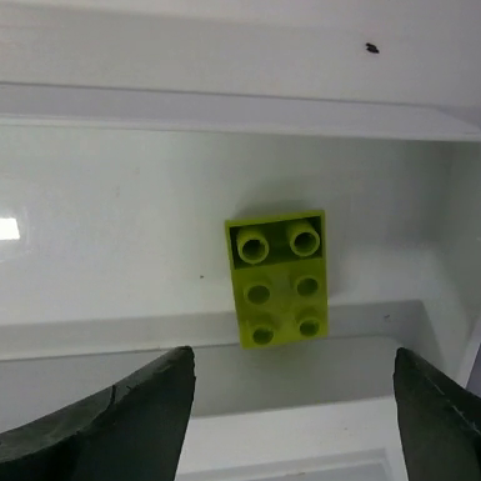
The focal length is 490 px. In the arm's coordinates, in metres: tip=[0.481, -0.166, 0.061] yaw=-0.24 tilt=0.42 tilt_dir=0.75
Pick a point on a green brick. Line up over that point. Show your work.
Green brick: at (276, 252)
Where the gripper would land: (280, 321)
Error right in the picture ≈ 0.000 m
Error up in the picture ≈ 0.025 m
Picture right, in the arm's axes = (cos(yaw), sin(yaw)) = (cos(-0.24), sin(-0.24)) = (0.971, -0.238)
Picture up, in the arm's axes = (-sin(yaw), cos(yaw)) = (0.238, 0.971)
Move = error right × picture right + error up × picture up = 0.000 × (0.971, -0.238) + 0.025 × (0.238, 0.971) = (0.006, 0.024) m
Target = tip + move = (0.481, -0.166) + (0.006, 0.024) = (0.487, -0.142) m
Length of the move = √(0.006² + 0.024²) = 0.025 m
Lined up before moving (within 0.02 m)? 0.025 ≥ 0.02, so no
